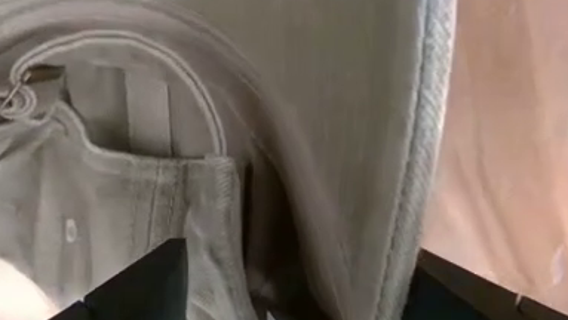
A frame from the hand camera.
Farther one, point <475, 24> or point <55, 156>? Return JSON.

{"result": "point <55, 156>"}

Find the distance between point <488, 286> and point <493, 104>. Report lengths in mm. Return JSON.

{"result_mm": 56}

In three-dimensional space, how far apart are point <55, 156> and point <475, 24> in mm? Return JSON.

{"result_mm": 126}

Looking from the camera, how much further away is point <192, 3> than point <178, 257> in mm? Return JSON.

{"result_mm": 28}

